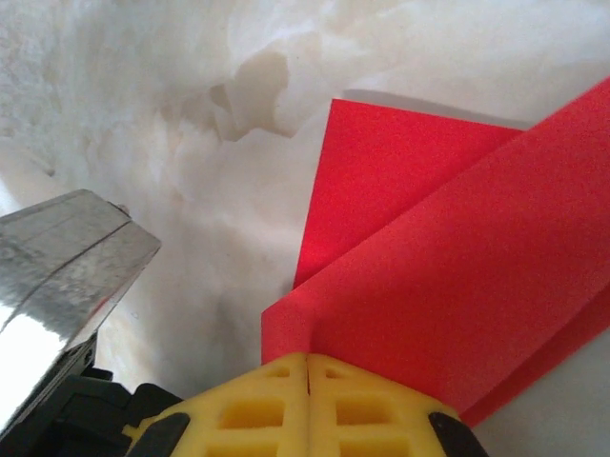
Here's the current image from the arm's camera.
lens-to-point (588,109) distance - 61 mm
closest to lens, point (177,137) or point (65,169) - Point (177,137)
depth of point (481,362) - 73 mm
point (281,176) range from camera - 115 mm
